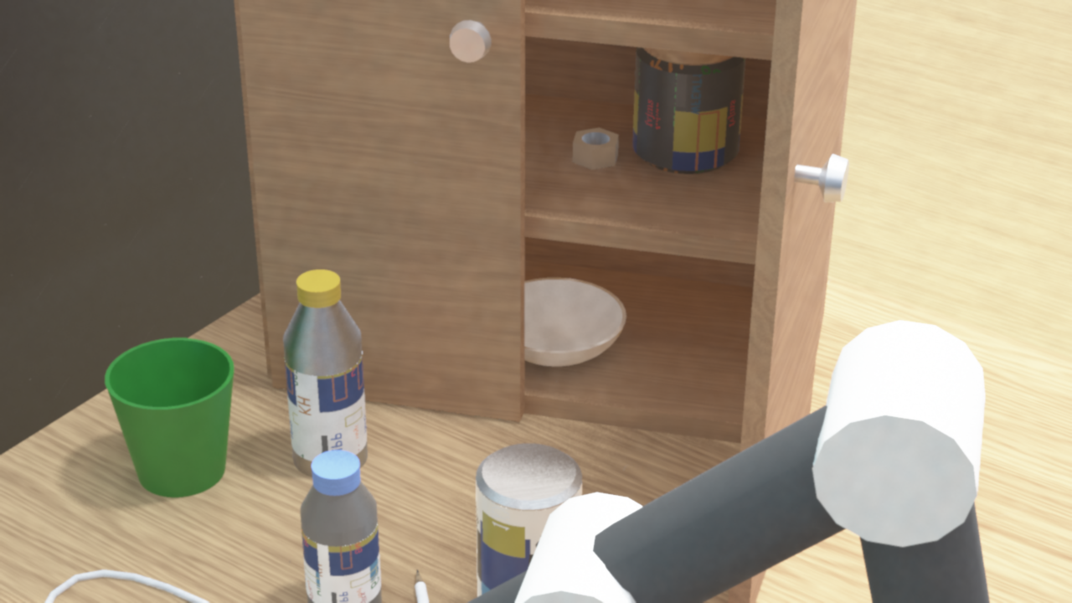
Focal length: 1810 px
What's the z-distance of the jar located at [687, 110] from the camera? -> Approximately 1.31 m
What's the depth of the nut located at [595, 148] in this frame? -> Approximately 1.34 m
Please verify whether the lens is less than 3 m from pixel [691, 197]. Write 1 for yes and 0 for no. -> 1
